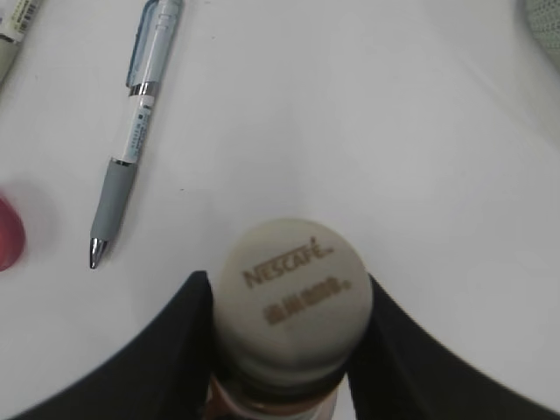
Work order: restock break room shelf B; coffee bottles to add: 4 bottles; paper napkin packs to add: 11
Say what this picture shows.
A bottle with a pale Nescafé cap is seen from above between dark gripper fingers, with a pen lying nearby on a white surface.
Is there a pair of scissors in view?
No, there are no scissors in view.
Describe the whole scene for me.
Dark gripper fingers are on either side of a bottle with a pale Nescafé cap, over a white surface. A pen with a grey grip lies to the upper left, with part of another pen or marker in the corner. A round red object shows at the left edge and a grey-green textured object at the upper right.
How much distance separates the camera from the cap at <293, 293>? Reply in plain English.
Relative to the camera, the cap at <293, 293> sits at a depth of 3.3 inches.
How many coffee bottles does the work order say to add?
The work order says to add 4 bottles.
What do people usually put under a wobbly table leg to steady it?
A folded piece of paper or cardboard
